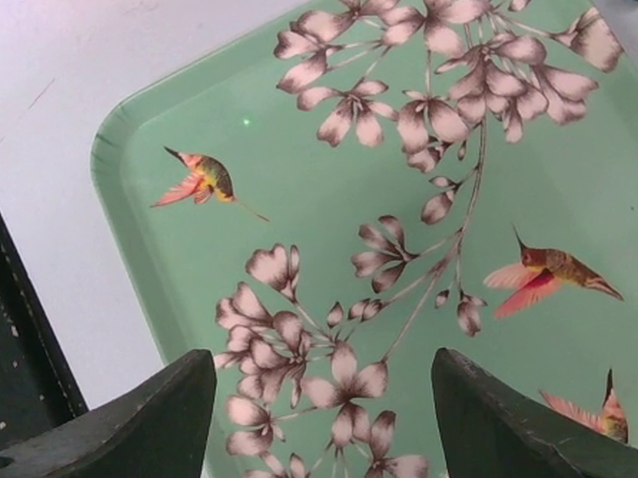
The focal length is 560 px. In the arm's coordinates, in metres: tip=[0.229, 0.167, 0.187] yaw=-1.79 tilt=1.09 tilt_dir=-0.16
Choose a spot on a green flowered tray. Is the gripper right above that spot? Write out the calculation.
Green flowered tray: at (432, 162)
Spot straight below the gripper: (362, 386)
Offset right in the image ≈ 0.043 m
Offset up in the image ≈ 0.127 m
Image right, in the arm's axes = (cos(yaw), sin(yaw)) = (cos(-1.79), sin(-1.79)) = (-0.217, -0.976)
Image up, in the arm's axes = (-sin(yaw), cos(yaw)) = (0.976, -0.217)
Move = offset right × image right + offset up × image up = 0.043 × (-0.217, -0.976) + 0.127 × (0.976, -0.217) = (0.115, -0.070) m
New position = tip + move = (0.229, 0.167) + (0.115, -0.070) = (0.344, 0.097) m
Distance to move = √(0.115² + (-0.070)²) = 0.135 m
Lined up (within 0.02 m)? 0.135 ≥ 0.02, so no
